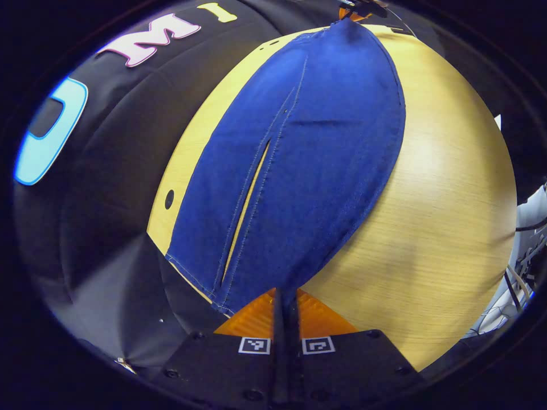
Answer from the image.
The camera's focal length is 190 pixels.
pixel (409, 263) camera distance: 12.3 cm
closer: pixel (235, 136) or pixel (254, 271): pixel (254, 271)
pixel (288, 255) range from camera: 19.4 cm
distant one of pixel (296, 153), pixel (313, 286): pixel (296, 153)
